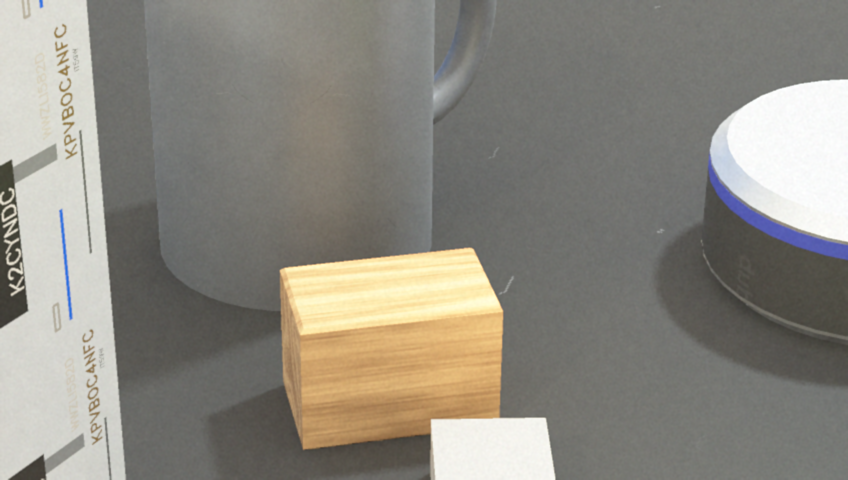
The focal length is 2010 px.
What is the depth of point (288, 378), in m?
0.46
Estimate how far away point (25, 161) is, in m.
0.32
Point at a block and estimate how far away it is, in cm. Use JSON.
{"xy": [389, 346], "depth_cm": 44.2}
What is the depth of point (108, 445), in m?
0.36
